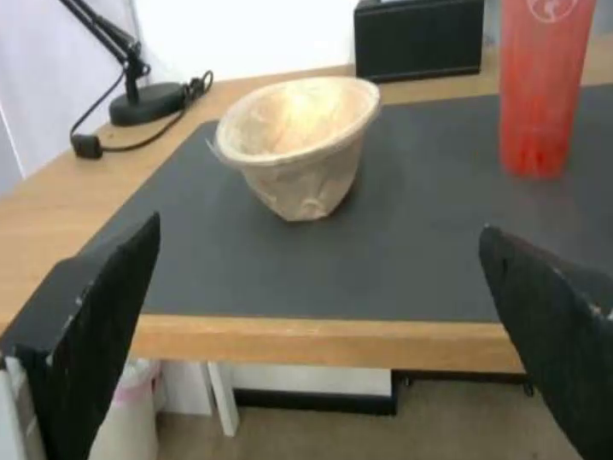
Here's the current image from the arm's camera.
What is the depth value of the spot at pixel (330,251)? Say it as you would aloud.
thirty-four centimetres
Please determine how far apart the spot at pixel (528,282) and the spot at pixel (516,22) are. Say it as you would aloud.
thirty centimetres
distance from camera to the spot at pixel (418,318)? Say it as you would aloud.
twenty-seven centimetres
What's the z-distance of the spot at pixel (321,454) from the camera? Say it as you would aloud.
one hundred eleven centimetres
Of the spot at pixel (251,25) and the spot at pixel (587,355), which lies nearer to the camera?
the spot at pixel (587,355)
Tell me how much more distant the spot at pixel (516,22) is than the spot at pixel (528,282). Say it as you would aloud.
twenty-four centimetres
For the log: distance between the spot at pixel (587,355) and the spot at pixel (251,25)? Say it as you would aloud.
eighty-four centimetres
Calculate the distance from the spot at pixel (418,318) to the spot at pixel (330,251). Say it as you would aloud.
nine centimetres
